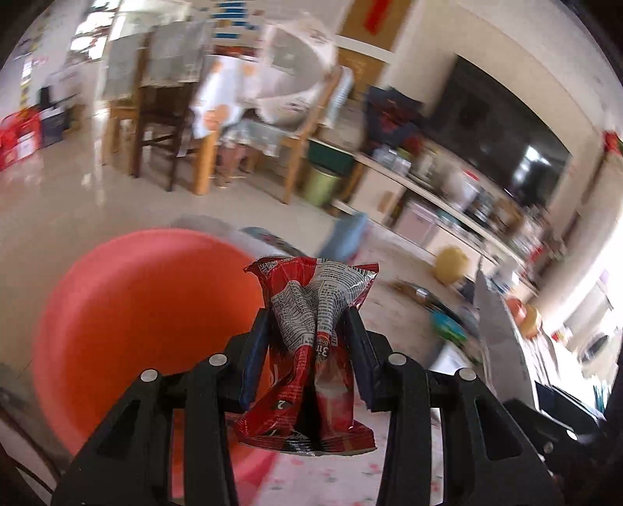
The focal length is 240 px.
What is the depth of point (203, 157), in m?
1.091
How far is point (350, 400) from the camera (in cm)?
8.2
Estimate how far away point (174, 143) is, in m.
1.020
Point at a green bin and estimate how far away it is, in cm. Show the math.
Pixel: (321, 183)
Edges: (311, 203), (326, 168)
Size in pixels = √((326 − 311)² + (203 − 168)²) = 38 px
Actual size ≈ 25.2 cm
Distance from the camera = focal length × actual size ÷ size in pixels = 240 × 25.2 ÷ 38 = 159.2 cm
